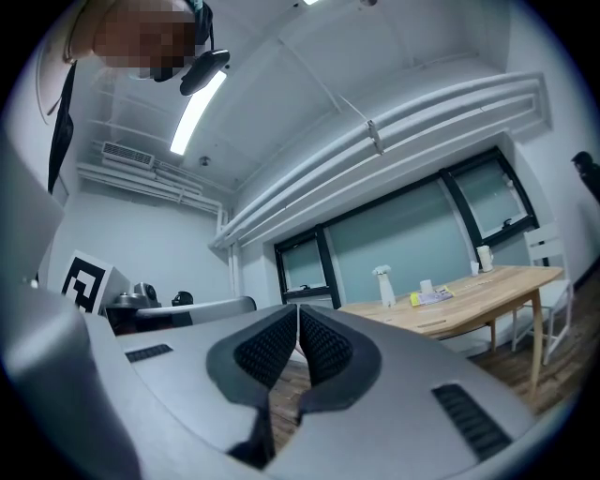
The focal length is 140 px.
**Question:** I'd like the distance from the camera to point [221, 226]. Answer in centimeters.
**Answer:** approx. 242.5 centimeters

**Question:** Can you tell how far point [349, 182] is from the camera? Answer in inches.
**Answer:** approx. 58.3 inches

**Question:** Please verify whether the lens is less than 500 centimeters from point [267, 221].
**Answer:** yes

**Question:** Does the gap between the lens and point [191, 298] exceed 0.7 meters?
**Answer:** yes

